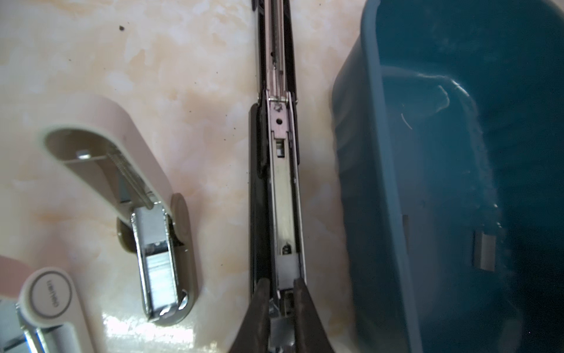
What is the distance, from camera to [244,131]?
14.1 centimetres

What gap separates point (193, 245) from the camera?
123 mm

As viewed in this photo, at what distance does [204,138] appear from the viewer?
0.14m

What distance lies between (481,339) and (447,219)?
8.4 centimetres

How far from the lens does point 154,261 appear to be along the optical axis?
10.2 cm

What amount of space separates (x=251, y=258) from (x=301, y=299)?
2.06 inches

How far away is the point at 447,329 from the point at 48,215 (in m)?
0.27

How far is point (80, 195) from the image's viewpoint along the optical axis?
0.12 meters

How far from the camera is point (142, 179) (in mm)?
80

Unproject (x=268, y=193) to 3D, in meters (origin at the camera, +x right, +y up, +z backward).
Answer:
(-0.007, -0.009, -0.114)

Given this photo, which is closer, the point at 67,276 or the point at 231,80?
the point at 67,276

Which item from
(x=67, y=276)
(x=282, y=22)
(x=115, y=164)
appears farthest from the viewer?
(x=282, y=22)

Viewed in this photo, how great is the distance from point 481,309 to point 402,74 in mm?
185

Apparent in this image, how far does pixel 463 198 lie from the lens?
165 millimetres

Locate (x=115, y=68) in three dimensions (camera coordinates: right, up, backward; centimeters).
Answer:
(-10.9, 6.7, -13.1)

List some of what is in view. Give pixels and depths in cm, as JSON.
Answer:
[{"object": "small beige plastic stapler", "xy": [143, 171], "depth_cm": 7.7}, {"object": "round badge", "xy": [50, 295], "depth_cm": 9.4}, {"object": "staples", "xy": [483, 250], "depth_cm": 15.7}]

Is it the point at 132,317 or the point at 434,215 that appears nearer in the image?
the point at 132,317

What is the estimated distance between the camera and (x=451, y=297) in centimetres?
14.9
